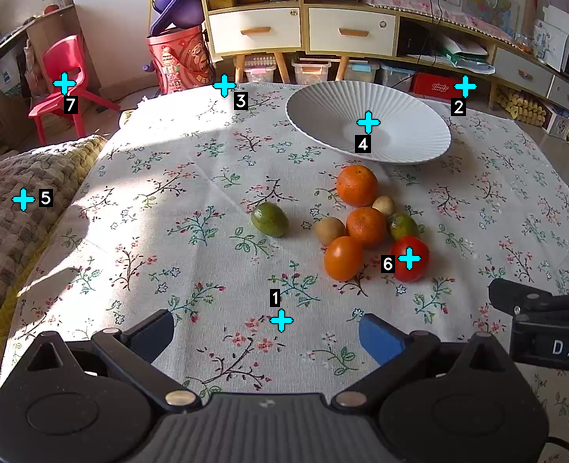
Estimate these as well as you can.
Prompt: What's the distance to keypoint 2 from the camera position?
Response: Maybe 120.8 cm.

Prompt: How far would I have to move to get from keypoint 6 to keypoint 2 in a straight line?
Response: They're about 157.4 cm apart.

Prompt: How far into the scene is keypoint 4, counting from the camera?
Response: Keypoint 4 sits about 37.9 cm away.

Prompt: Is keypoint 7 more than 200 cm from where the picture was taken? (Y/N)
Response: N

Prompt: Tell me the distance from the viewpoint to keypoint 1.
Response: Estimated at 21.1 cm.

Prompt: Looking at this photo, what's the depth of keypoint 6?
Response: Roughly 21.3 cm.

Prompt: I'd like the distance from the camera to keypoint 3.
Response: It's about 45.5 cm away.

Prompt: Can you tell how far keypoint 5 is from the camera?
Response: It's roughly 25.5 cm from the lens.

